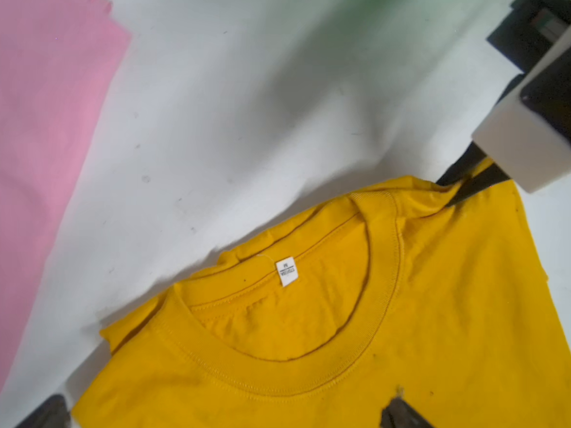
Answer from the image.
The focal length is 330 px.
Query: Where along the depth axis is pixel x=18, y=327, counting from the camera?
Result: 7.0 in
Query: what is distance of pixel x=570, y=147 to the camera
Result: 4.8 in
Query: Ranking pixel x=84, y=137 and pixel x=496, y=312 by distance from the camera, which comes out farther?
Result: pixel x=496, y=312
